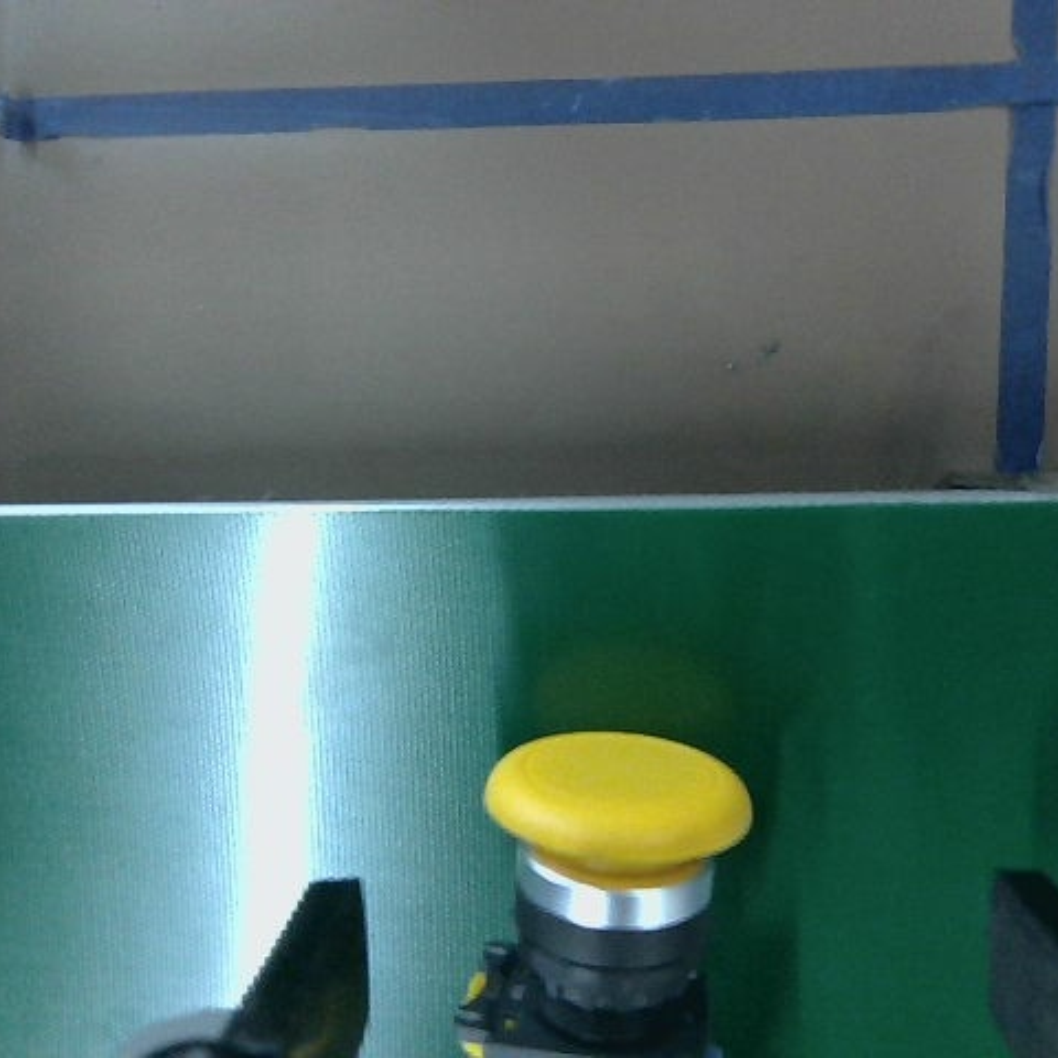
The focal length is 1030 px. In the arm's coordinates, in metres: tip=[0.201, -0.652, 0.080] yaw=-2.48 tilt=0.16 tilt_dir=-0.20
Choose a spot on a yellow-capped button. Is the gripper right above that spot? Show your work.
Yellow-capped button: at (622, 810)
Where the gripper would land: (670, 898)
Offset right in the picture ≈ -0.006 m
Offset up in the picture ≈ 0.016 m
Picture right, in the arm's axes = (cos(yaw), sin(yaw)) = (cos(-2.48), sin(-2.48)) = (-0.789, -0.614)
Picture up, in the arm's axes = (-sin(yaw), cos(yaw)) = (0.614, -0.789)
Move = offset right × picture right + offset up × picture up = -0.006 × (-0.789, -0.614) + 0.016 × (0.614, -0.789) = (0.015, -0.009) m
Target = tip + move = (0.201, -0.652) + (0.015, -0.009) = (0.216, -0.661) m
Length of the move = √(0.015² + (-0.009)²) = 0.017 m
Lined up (within 0.02 m)? 0.017 < 0.02, so yes
